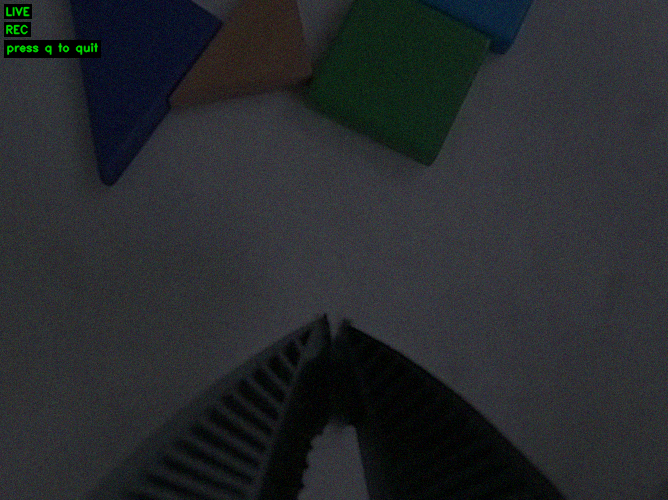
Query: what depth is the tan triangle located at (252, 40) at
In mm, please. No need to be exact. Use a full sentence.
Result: The tan triangle located at (252, 40) lies at roughly 165 mm from the camera.
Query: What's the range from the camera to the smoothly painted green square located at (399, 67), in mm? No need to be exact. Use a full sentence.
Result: From the viewpoint of this photo, the smoothly painted green square located at (399, 67) is 164 mm away.
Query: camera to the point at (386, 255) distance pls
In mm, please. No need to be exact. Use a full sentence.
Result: In camera coordinates, the point at (386, 255) has a depth of 164 mm.
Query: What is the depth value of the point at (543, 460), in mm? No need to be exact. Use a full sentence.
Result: The point at (543, 460) has a depth from the camera of 160 mm.
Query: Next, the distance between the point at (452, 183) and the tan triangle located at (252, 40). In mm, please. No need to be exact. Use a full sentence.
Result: The straight-line distance between the point at (452, 183) and the tan triangle located at (252, 40) is 63 mm.
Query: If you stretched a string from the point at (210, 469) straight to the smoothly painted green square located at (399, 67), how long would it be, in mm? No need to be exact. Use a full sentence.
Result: The smoothly painted green square located at (399, 67) lies at a distance from the point at (210, 469) of about 111 mm.
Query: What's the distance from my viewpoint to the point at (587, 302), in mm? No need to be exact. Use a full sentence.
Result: As far as I can tell, the point at (587, 302) is 163 mm from the camera.
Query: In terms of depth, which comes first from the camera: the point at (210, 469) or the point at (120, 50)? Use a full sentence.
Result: Between the point at (210, 469) and the point at (120, 50), the lens is nearest to the point at (210, 469).
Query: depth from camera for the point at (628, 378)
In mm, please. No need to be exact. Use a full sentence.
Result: From where the picture was taken, the point at (628, 378) is about 162 mm away.
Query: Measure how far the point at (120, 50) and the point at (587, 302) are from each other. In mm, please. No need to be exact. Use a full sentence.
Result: The straight-line distance between the point at (120, 50) and the point at (587, 302) is 135 mm.
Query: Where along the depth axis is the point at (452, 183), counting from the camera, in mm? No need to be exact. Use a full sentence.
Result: Measured from the camera, the point at (452, 183) is 166 mm away.
